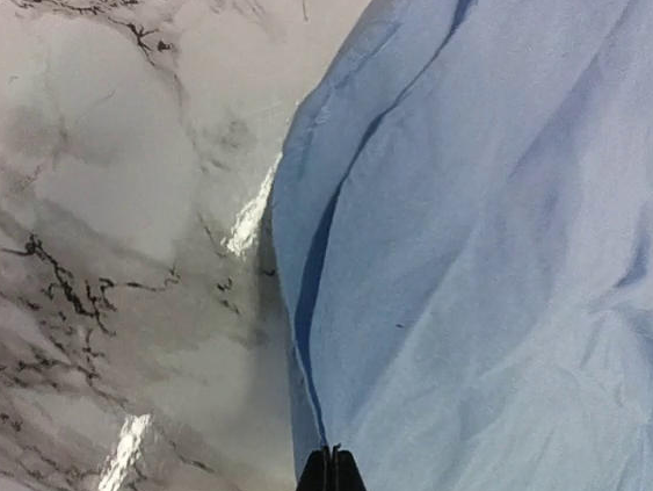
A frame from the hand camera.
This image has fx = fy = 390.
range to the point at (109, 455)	10.3 centimeters
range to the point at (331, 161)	11.9 centimeters
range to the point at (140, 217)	10.0 centimeters
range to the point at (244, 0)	10.0 centimeters
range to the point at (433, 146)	12.9 centimeters
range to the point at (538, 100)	14.3 centimeters
